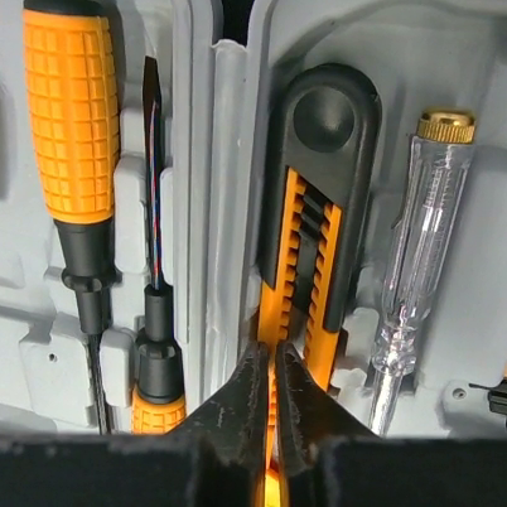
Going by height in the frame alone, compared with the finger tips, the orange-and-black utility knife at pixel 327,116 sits higher.
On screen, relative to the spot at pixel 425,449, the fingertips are higher.
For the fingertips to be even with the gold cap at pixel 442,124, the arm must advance 2 centimetres.
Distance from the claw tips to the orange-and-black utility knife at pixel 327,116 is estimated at 7 centimetres.
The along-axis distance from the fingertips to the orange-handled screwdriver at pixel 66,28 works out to 4 centimetres.
